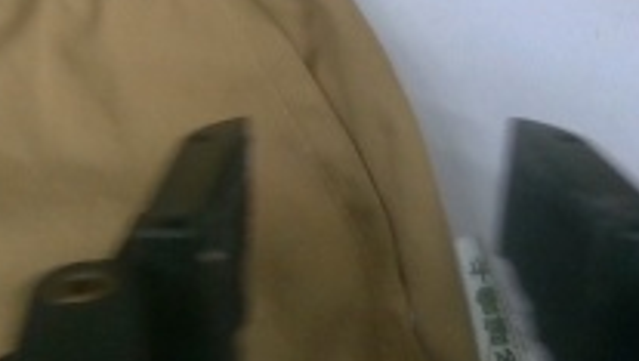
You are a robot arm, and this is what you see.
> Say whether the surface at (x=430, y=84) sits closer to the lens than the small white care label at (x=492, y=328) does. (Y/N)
N
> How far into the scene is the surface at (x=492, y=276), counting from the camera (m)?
Around 0.101 meters.
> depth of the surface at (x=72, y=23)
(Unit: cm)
Close to 13.1 centimeters.
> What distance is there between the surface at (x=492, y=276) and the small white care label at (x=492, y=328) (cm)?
Estimated: 0.8 centimeters.
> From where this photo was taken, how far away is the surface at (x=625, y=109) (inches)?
Roughly 5.5 inches.
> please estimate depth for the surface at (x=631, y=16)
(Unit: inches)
The surface at (x=631, y=16) sits about 5.8 inches away.
